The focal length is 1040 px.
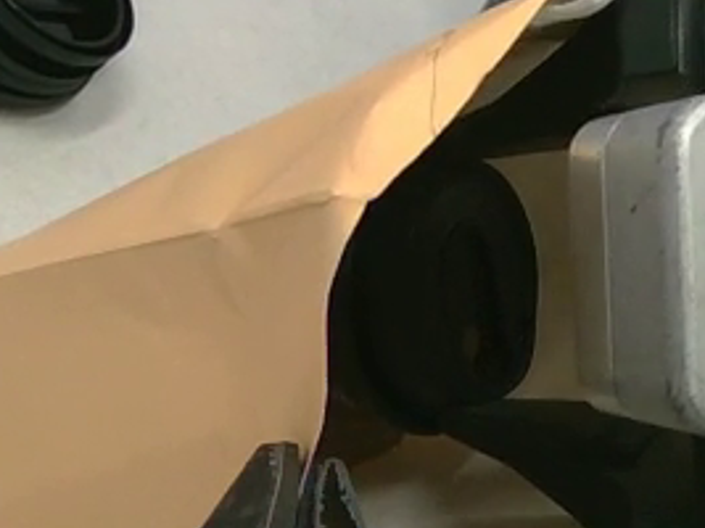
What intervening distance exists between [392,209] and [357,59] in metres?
0.38

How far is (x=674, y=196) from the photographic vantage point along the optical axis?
5.00 inches

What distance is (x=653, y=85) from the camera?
0.20 metres

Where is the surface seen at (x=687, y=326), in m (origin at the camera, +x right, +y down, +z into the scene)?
(0.041, 0.008, 0.127)

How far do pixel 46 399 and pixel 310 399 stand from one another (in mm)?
71

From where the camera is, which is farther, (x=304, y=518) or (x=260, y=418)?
(x=260, y=418)

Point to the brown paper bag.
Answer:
[104,373]

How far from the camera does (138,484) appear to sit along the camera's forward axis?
0.18 meters

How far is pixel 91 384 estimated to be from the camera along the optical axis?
0.19 meters

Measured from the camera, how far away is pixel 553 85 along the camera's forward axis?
0.785ft

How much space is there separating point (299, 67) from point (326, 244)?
0.47 m

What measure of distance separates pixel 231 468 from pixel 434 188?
137mm

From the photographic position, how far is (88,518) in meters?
0.19

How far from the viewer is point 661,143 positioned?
128 mm

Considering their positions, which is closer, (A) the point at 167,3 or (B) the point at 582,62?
(B) the point at 582,62

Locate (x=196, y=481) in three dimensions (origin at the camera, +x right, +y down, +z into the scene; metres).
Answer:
(-0.026, 0.036, 0.169)

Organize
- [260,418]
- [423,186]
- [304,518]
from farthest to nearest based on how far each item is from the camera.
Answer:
[423,186] → [260,418] → [304,518]

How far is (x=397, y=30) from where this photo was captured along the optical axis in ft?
2.22
